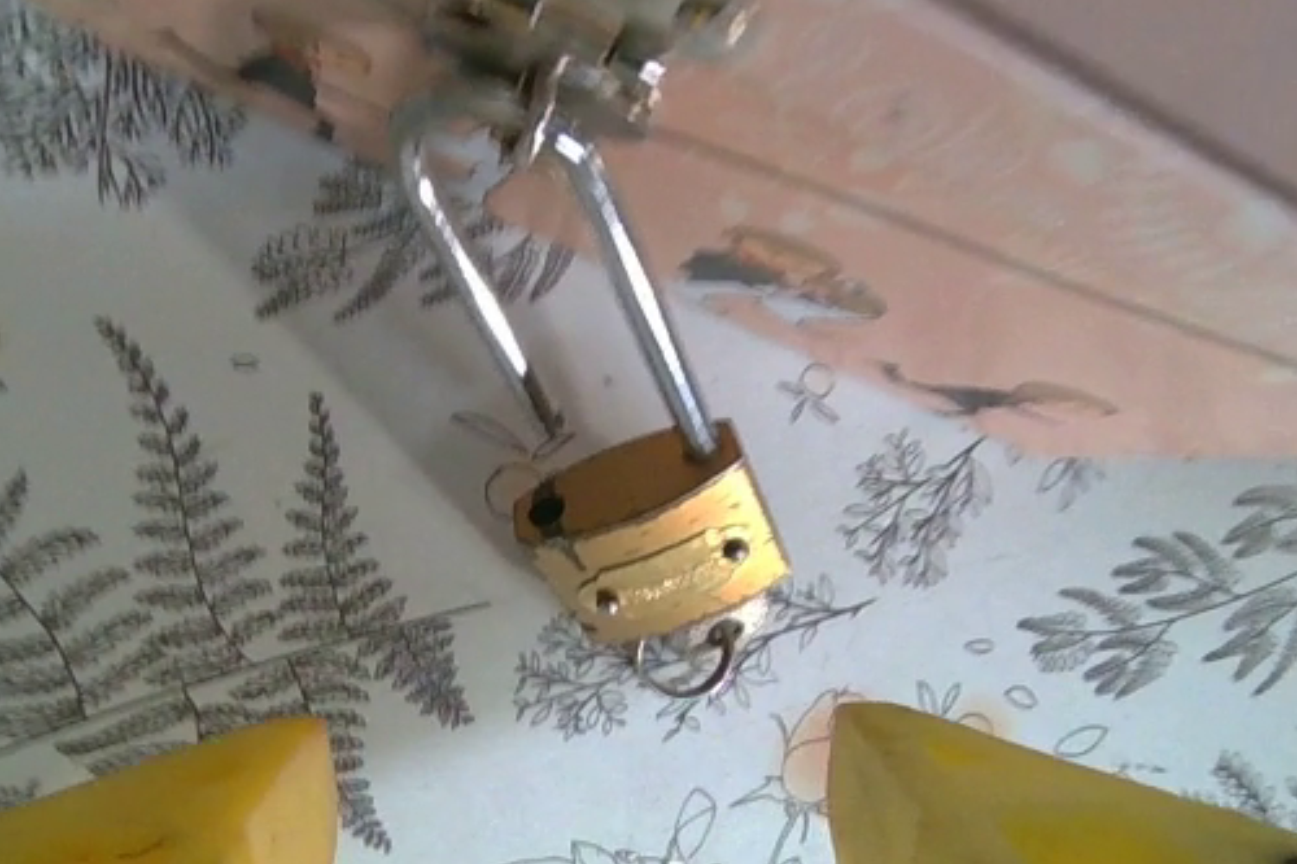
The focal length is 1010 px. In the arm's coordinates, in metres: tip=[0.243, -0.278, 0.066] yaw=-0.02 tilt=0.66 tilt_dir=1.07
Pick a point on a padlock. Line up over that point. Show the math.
Padlock: at (654, 535)
Spot straight below the gripper: (462, 684)
Gap right in the image ≈ 0.018 m
Gap up in the image ≈ 0.020 m
Image right, in the arm's axes = (cos(yaw), sin(yaw)) = (cos(-0.02), sin(-0.02)) = (1.000, -0.020)
Image up, in the arm's axes = (-sin(yaw), cos(yaw)) = (0.020, 1.000)
Move = gap right × image right + gap up × image up = 0.018 × (1.000, -0.020) + 0.020 × (0.020, 1.000) = (0.018, 0.020) m
Goal = tip + move = (0.243, -0.278) + (0.018, 0.020) = (0.261, -0.258) m
Length of the move = √(0.018² + 0.020²) = 0.027 m
Lined up before moving (within 0.02 m)? 0.027 ≥ 0.02, so no
